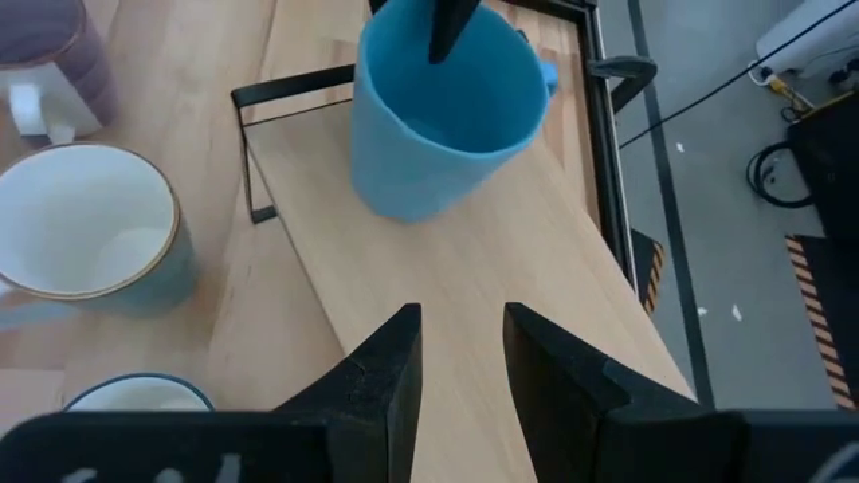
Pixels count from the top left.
Operator: Does the ray from the fingers go within 4 cm of the sloped wooden board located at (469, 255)? Write 1 for yes and 0 for no.
Robot: 0
Operator: the move, not forward, that aims the claw at the blue mug? Measure in centimetres.
Robot: Left: 0.0 cm, up: 3.3 cm.
Operator: How far in front of the tool tip does the sloped wooden board sit along the approach axis, ignoring sideways offset? Measure in centimetres.
Robot: 16.1 cm.
Operator: In the direction the gripper is pointing, how far off is the blue mug? Measure in centimetres.
Robot: 18.1 cm.
